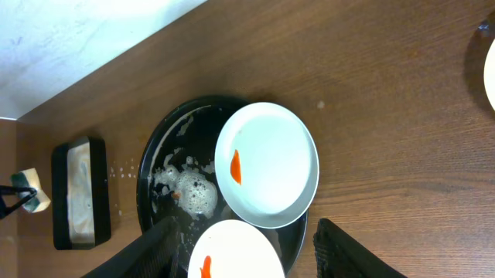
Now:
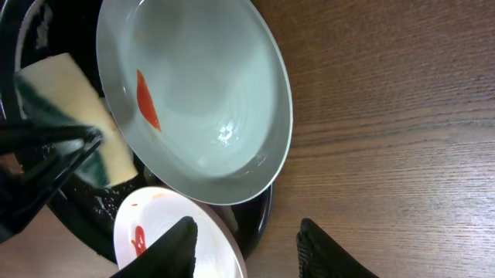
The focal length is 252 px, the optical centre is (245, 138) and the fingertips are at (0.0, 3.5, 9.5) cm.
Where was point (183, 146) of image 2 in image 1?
[252, 195]
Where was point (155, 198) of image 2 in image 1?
[229, 226]
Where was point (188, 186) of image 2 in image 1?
[252, 218]
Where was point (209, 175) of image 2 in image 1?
[266, 213]
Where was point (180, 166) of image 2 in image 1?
[249, 207]
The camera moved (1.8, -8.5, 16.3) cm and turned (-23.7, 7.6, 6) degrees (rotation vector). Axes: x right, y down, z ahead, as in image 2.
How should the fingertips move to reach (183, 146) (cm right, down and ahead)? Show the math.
Match in image 1: (252, 195)
Lens distortion: small
With the camera's turn undone = (252, 195) rotated by (23.7, -7.6, -6) degrees = (219, 90)
Disparity in y = 90 - 146 = -56 px
Pixels from centre = 90 - 138 = -48 px
Depth = (focal length * move down - pixels from centre * move ahead) / disparity = (252 * (-8.5) - (-48) * 16.3) / (-56) = (-2142 - (-782.4)) / (-56) = -1359.6 / (-56) = 24.3 cm
Right of the camera = (x - centre x) * depth / focal length = (183 - 245) * 24.3 / 252 = -6.0 cm
Down from the camera = (y - centre y) * depth / focal length = (146 - 138) * 24.3 / 252 = 0.8 cm
From the fingertips = (right, down, depth) - fingertips = (-6.0, 0.8, 24.3) - (0.0, 3.5, 9.5) = (-6.0, -2.7, 14.8) cm
Is that point where the fingertips would close? no
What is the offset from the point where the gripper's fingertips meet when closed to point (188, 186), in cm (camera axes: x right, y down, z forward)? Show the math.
Match in image 1: (252, 218)
Lens distortion: small
With the camera's turn undone = (252, 218) rotated by (23.7, -7.6, -6) degrees = (221, 112)
Disparity in y = 112 - 186 = -74 px
Pixels from centre = 112 - 138 = -26 px
Depth = (focal length * move down - pixels from centre * move ahead) / disparity = (252 * (-8.5) - (-26) * 16.3) / (-74) = (-2142 - (-423.8)) / (-74) = -1718.2 / (-74) = 23.2 cm
Right of the camera = (x - centre x) * depth / focal length = (188 - 245) * 23.2 / 252 = -5.2 cm
Down from the camera = (y - centre y) * depth / focal length = (186 - 138) * 23.2 / 252 = 4.4 cm
From the fingertips = (right, down, depth) - fingertips = (-5.2, 4.4, 23.2) - (0.0, 3.5, 9.5) = (-5.2, 0.9, 13.7) cm
Is that point where the fingertips would close? no
